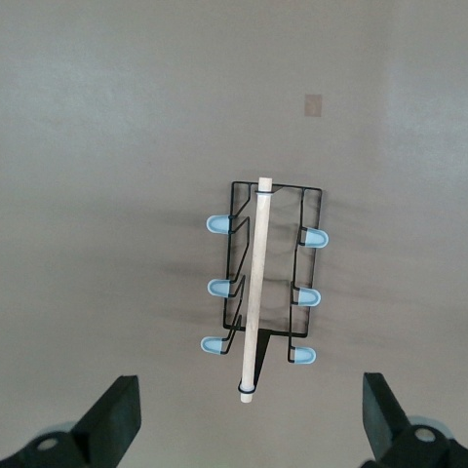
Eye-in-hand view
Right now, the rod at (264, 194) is 23.9 centimeters from the gripper tips.
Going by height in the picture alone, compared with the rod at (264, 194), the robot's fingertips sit lower.
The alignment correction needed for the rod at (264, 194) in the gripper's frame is 0.2 centimeters to the left and 8.7 centimeters up.
